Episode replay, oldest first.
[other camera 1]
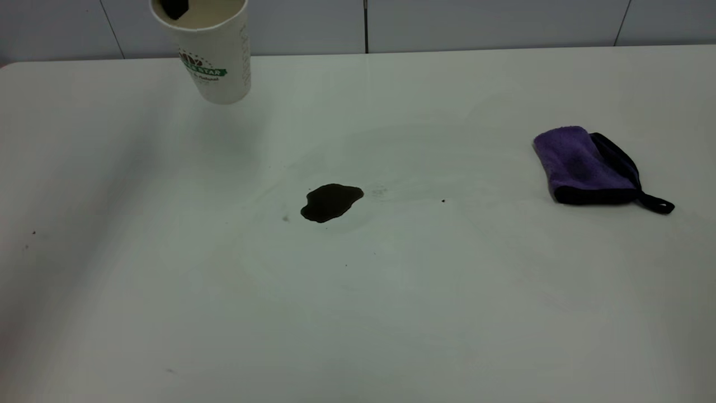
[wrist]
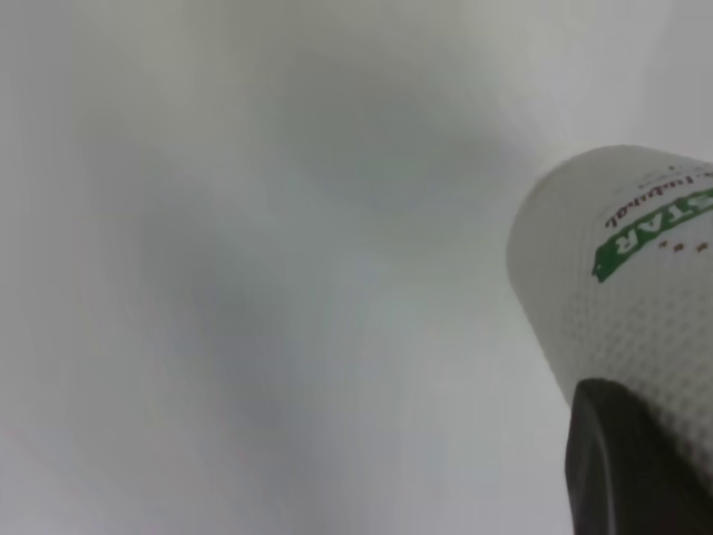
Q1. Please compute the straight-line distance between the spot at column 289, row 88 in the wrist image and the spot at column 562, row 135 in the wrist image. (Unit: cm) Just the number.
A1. 13.3

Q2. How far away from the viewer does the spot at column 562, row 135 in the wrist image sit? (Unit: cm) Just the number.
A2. 32.9

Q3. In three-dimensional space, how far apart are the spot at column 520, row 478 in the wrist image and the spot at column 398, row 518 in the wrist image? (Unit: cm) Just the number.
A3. 7.0

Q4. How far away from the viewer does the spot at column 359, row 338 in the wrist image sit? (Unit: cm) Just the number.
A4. 35.3

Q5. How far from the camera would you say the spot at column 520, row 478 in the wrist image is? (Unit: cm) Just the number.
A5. 36.9

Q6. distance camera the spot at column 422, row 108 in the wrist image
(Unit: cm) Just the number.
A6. 32.8

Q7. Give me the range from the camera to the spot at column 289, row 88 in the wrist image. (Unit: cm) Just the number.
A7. 32.8

